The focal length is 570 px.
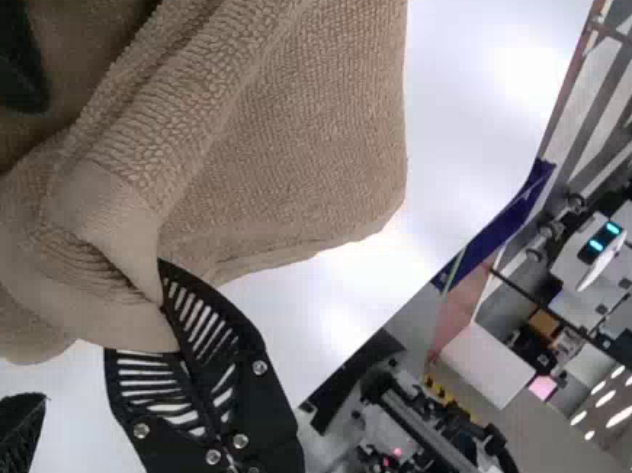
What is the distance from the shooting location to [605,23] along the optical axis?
3353 mm

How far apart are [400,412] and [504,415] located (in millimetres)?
3822

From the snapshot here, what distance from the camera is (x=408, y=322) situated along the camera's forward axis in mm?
4540

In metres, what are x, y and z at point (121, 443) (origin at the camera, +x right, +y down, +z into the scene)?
(-0.143, 0.153, 0.406)

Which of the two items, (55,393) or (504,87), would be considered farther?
(504,87)

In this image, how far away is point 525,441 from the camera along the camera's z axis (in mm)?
6266

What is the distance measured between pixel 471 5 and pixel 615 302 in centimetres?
864.7

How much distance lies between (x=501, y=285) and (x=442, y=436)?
3981 mm

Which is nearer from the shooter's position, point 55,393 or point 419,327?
point 55,393

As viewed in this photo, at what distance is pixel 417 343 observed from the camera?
5242 mm

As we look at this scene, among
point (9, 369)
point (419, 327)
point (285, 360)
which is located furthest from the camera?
point (419, 327)

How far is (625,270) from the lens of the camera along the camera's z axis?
778.9 centimetres

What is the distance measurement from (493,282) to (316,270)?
19.841 ft

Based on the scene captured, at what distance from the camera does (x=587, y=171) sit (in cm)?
592.3

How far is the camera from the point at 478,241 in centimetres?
225.5

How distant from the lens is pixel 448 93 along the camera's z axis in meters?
0.43

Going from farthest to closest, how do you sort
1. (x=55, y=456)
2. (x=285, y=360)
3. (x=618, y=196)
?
(x=618, y=196), (x=285, y=360), (x=55, y=456)

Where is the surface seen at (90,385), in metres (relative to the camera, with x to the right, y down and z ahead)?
(-0.136, 0.090, 0.332)

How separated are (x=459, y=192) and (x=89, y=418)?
41.5 cm

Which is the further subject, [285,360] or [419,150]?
[285,360]

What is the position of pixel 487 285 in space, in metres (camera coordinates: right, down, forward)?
(1.783, 0.513, 6.107)

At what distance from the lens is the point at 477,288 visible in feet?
18.94

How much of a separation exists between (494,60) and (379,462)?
3435 millimetres
